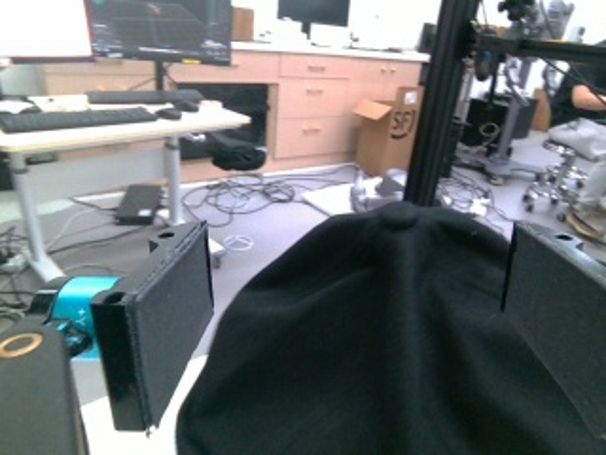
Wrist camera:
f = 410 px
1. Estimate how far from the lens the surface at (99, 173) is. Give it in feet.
5.6
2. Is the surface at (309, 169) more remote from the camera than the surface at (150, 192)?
Yes
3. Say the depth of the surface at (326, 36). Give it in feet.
10.3
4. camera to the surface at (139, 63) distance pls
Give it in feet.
7.3
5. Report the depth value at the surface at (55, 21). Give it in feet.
4.4
